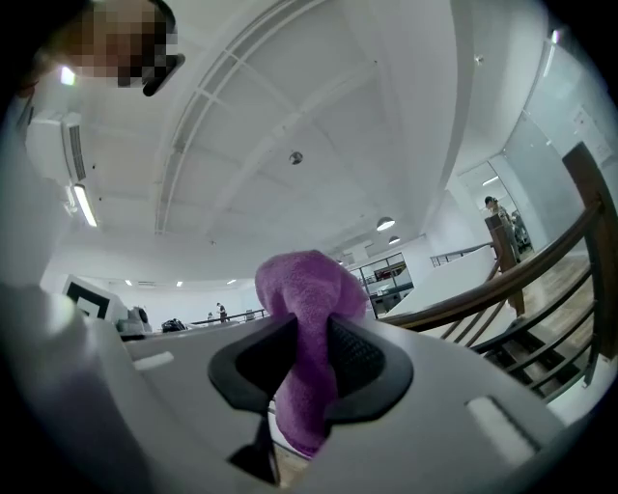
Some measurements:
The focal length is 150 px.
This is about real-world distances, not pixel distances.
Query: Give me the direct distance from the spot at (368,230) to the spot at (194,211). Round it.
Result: 22 feet
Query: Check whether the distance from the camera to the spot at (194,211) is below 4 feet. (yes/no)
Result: no
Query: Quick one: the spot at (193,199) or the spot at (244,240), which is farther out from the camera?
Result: the spot at (244,240)
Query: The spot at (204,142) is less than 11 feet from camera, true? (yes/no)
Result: yes
